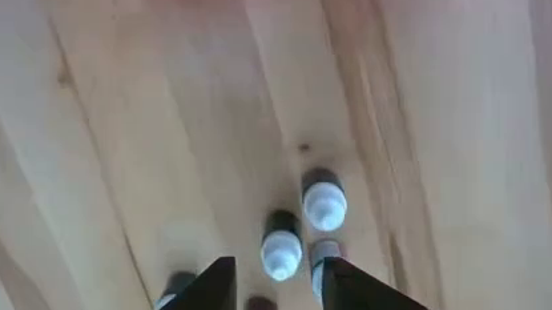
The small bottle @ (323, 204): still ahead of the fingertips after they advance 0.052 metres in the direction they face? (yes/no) yes
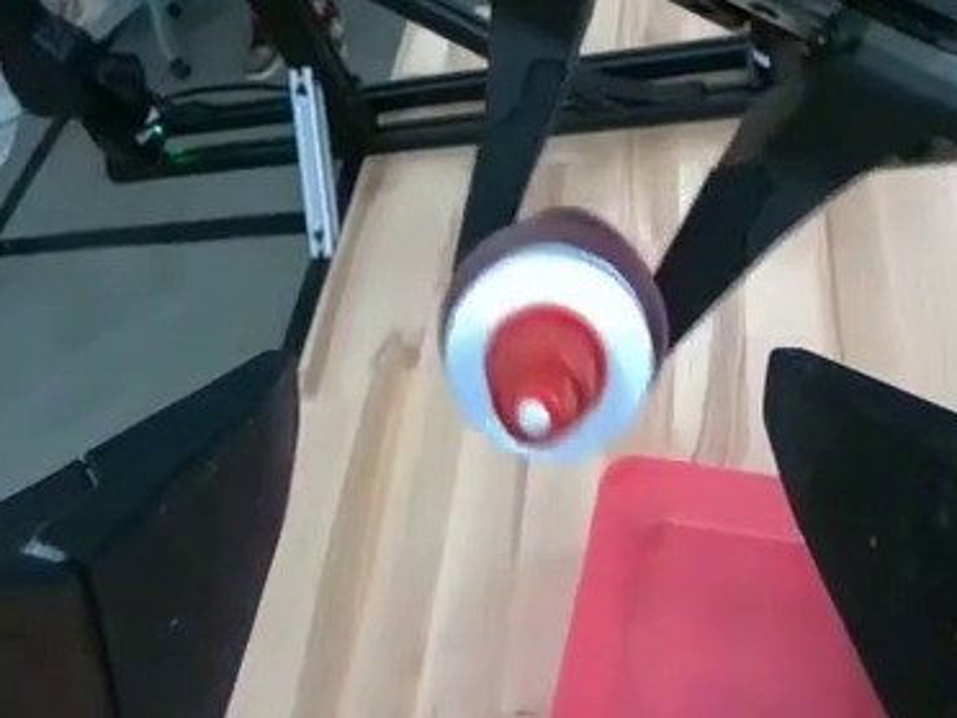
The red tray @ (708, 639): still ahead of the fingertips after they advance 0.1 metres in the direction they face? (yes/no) yes
